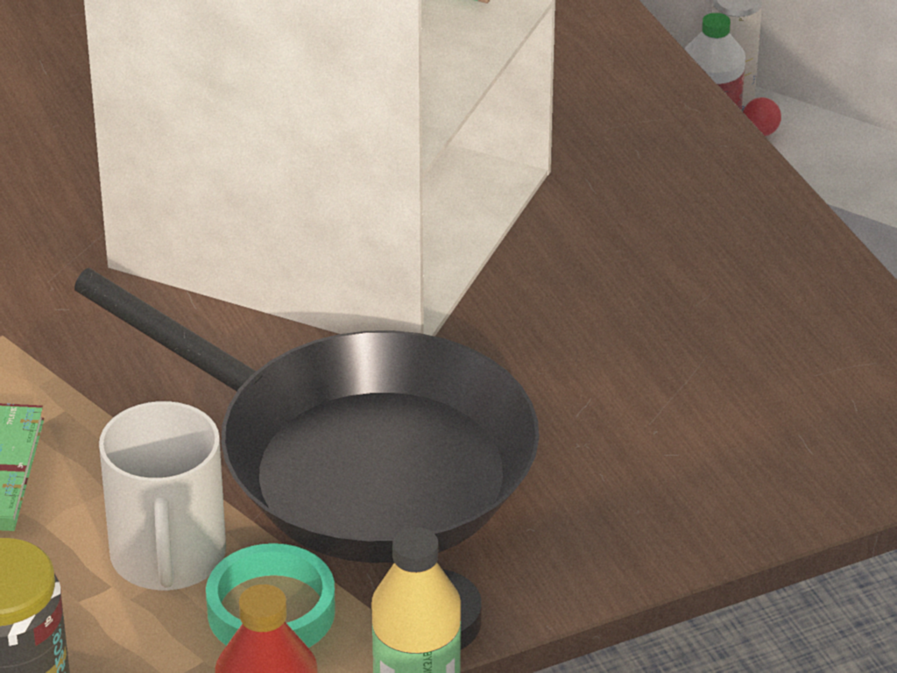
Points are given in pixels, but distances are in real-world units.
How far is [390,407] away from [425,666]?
0.380m

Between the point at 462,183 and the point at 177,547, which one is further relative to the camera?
the point at 462,183

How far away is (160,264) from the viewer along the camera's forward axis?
2549 mm

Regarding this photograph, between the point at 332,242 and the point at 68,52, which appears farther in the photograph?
the point at 68,52

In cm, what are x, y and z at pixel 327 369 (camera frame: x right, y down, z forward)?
(-9.5, 2.6, 243.8)

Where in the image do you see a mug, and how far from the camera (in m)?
(163, 495), 2.225 m

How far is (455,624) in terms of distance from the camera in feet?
6.857

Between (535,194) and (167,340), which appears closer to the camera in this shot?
(167,340)

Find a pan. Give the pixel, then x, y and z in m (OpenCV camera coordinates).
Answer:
[360, 431], at (-0.068, 0.074, 2.414)

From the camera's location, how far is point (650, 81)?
9.127 ft

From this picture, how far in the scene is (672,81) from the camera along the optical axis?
2.783 metres

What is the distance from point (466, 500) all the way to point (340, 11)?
0.379 metres

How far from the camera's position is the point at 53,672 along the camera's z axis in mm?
2108

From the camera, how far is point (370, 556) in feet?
7.519

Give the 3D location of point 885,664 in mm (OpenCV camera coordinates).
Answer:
(453, 340, 3235)

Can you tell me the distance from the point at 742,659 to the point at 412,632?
1221 millimetres

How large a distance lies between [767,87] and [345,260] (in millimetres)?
1135

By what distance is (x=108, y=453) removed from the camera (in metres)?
2.268

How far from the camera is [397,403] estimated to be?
2.439 m
